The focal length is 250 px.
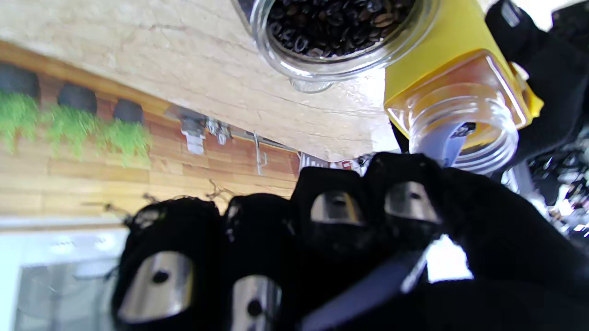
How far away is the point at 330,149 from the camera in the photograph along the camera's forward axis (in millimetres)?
823

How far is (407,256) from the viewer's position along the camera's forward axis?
0.268 feet

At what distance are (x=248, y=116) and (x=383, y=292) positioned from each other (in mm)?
505

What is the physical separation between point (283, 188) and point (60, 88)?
58.2 cm

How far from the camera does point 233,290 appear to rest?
6.8cm

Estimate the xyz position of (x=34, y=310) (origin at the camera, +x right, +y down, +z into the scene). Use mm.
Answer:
(-352, 198, 332)

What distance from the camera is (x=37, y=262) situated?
0.35 meters

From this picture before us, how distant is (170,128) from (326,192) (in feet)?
1.89

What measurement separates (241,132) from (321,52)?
0.60m

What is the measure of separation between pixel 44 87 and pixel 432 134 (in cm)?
57.2

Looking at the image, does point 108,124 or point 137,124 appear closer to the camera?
point 108,124

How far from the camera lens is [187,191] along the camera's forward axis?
55.5 centimetres

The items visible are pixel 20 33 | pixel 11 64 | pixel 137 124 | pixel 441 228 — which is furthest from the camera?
pixel 137 124

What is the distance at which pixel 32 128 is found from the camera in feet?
1.26

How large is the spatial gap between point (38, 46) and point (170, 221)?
399mm

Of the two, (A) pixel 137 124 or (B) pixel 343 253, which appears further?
(A) pixel 137 124

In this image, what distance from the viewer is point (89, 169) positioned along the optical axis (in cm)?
42.5

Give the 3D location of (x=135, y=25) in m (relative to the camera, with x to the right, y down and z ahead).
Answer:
(-0.184, -0.161, 0.288)

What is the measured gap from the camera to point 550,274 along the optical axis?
0.07 meters

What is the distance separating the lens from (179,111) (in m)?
0.61

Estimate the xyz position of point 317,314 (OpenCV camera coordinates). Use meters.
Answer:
(0.006, 0.041, 0.069)

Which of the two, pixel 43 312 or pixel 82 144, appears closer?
pixel 43 312

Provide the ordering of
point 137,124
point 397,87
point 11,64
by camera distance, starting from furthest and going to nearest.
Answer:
point 137,124 > point 11,64 > point 397,87
